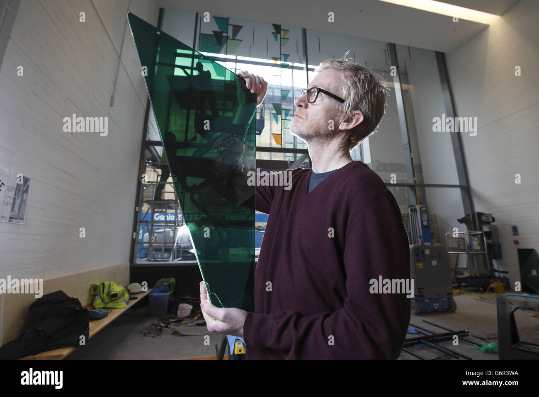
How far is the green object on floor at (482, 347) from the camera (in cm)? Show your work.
Edge pixels: (470, 347), (498, 347)
Actual span ≈ 29.3 cm
Apparent span = 498 - 470 = 28 px
Focal length ≈ 270 px
Distance = focal length · actual span / apparent span = 270 · 29.3 / 28 = 282.5 cm
